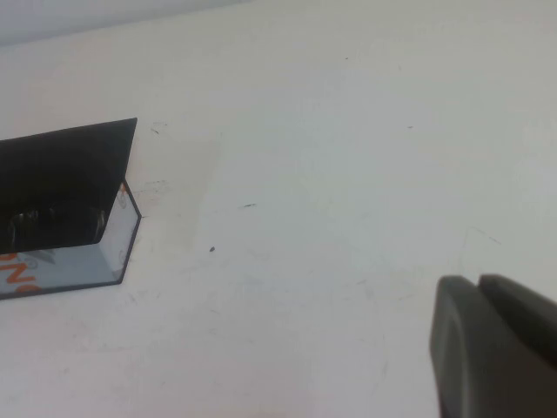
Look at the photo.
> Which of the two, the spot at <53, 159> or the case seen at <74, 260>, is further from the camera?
spot at <53, 159>
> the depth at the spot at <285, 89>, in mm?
513
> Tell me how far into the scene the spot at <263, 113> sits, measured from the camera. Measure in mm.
482
